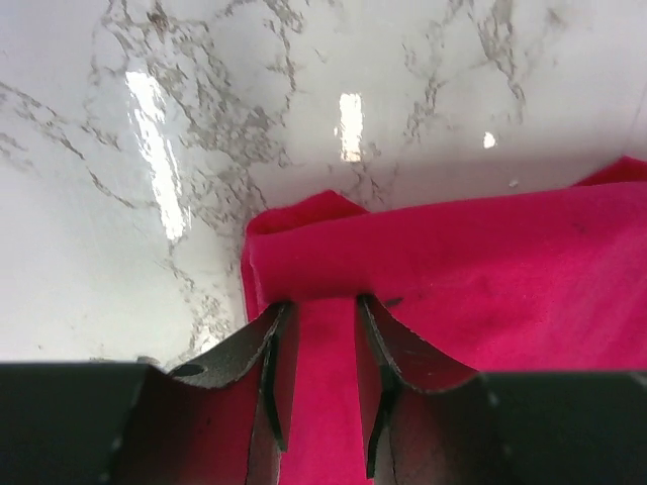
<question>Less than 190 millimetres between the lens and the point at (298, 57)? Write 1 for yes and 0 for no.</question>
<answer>1</answer>
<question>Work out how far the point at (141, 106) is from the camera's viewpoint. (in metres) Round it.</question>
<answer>roughly 0.12 metres</answer>
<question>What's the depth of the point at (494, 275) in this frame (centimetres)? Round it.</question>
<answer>roughly 17 centimetres</answer>
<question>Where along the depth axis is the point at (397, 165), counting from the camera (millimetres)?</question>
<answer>roughly 153 millimetres</answer>
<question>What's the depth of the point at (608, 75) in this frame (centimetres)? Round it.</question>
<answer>roughly 15 centimetres</answer>
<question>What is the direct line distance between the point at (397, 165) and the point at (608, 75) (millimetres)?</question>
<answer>roughly 89 millimetres</answer>
